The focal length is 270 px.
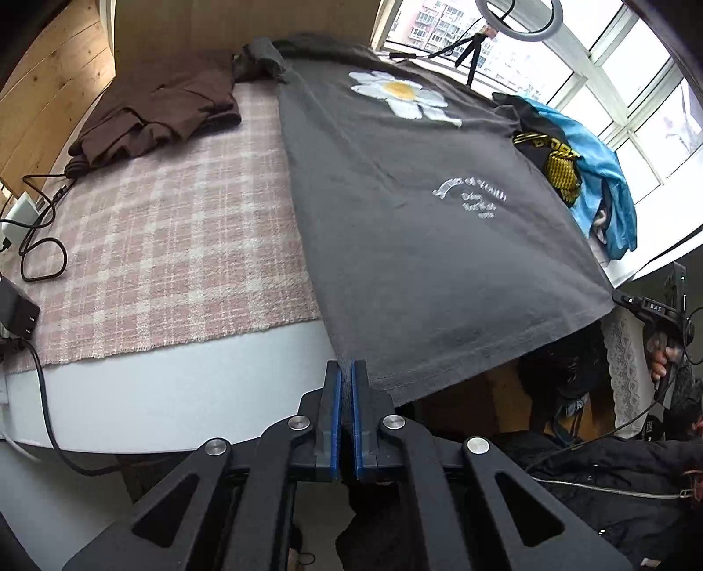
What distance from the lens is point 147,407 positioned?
142mm

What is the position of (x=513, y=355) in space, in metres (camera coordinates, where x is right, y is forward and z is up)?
(0.129, 0.177, -0.046)

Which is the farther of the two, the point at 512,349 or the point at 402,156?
the point at 402,156

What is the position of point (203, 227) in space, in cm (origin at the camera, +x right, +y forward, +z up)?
(-12.3, 20.2, 5.8)

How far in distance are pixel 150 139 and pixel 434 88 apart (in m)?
0.52

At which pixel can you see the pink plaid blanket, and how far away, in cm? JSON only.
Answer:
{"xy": [167, 237], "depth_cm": 19.0}

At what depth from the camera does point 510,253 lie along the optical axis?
240 millimetres

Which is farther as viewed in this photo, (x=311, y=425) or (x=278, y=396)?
(x=278, y=396)

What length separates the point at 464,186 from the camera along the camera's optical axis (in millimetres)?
281

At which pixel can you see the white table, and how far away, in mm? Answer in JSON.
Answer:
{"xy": [175, 395], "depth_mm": 153}

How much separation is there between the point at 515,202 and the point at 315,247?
0.28 metres

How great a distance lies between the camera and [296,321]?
0.20 metres

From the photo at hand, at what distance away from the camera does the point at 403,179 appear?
0.26 meters

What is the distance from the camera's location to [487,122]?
0.40m

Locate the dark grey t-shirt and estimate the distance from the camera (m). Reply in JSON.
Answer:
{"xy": [418, 229], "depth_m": 0.224}

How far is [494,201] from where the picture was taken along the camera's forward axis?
28.3 centimetres

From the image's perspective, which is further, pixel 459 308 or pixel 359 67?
pixel 359 67

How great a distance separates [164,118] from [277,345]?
0.29 meters

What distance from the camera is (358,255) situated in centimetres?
19.9

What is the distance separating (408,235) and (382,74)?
1.402 feet
